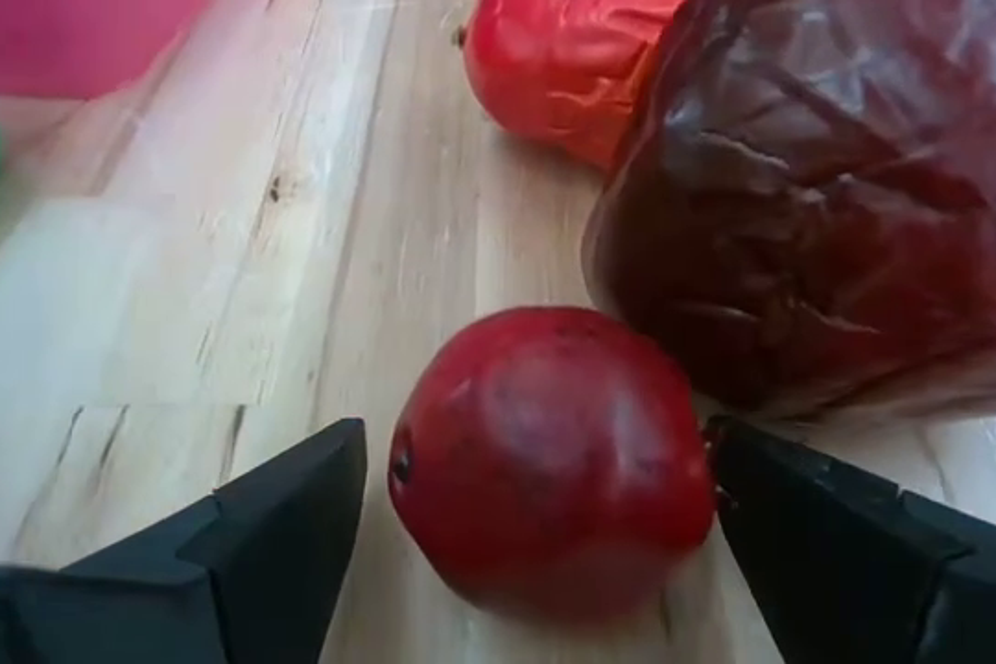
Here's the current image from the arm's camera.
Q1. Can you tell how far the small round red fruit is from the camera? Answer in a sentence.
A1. The picture puts the small round red fruit at a depth of 3 in.

